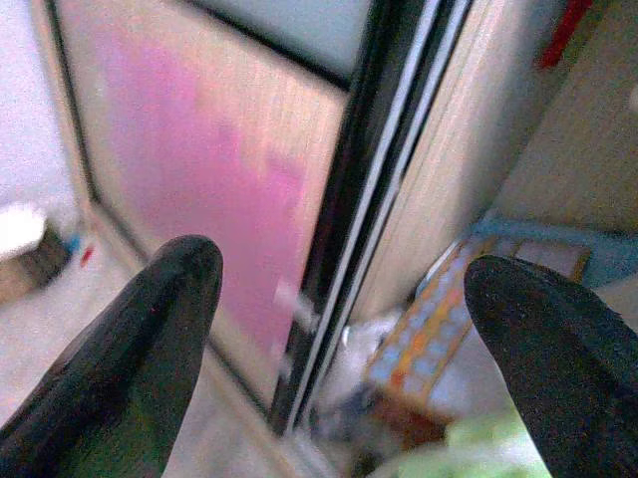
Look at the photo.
(1) How far into the scene is pixel <309, 444>, counting from the camera, in millimeters?
Solution: 748
(2) How far is it from pixel <330, 29> over to pixel <76, 217>, in millimeters?
Solution: 1026
(3) Tell me how far into the scene pixel <330, 29> sits, measured from the camera. In millimeters, please.
Solution: 342
(4) Of the two, pixel <273, 69> and pixel <76, 217>, which is closest to the camera?
Solution: pixel <273, 69>
(5) Is pixel <31, 53> nearer the camera than pixel <385, 153>, or is it the reverse?
Solution: pixel <385, 153>
(6) Depth reading at pixel <128, 242>, in millimeters?
Solution: 990
